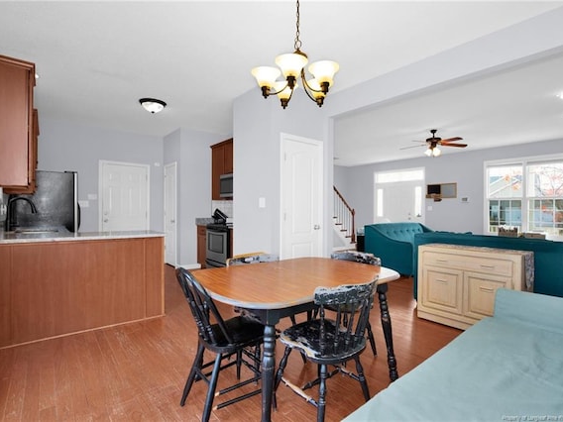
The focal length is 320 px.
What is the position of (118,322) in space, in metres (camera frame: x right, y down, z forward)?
(-1.63, 1.12, 3.22)

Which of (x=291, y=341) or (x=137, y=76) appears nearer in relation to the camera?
(x=291, y=341)

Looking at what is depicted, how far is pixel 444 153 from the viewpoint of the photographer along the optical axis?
7.93 metres

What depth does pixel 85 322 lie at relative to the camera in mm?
3059

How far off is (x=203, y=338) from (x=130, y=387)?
2.44 feet

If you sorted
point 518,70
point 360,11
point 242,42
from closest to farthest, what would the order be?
1. point 360,11
2. point 242,42
3. point 518,70

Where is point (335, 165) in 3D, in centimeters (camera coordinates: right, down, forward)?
(182, -151, 1050)

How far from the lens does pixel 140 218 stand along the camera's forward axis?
6.35m

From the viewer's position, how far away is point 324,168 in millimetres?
4097

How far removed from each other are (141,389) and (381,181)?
29.4 feet

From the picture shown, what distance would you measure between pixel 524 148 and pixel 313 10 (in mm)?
6761

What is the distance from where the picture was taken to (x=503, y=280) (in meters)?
2.77

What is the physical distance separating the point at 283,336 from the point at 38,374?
1828 millimetres

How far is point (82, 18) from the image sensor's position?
2.50m

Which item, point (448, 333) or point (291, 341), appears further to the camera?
point (448, 333)

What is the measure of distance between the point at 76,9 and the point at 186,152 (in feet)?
11.7

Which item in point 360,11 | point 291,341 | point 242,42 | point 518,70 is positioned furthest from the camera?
point 518,70

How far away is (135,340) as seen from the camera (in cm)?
285

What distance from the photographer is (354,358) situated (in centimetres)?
166

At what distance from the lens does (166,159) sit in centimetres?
649

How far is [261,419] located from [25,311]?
2.41 metres

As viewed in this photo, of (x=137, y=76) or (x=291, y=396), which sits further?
(x=137, y=76)

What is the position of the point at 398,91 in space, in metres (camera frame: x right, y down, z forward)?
(1.21, -1.23, 3.21)
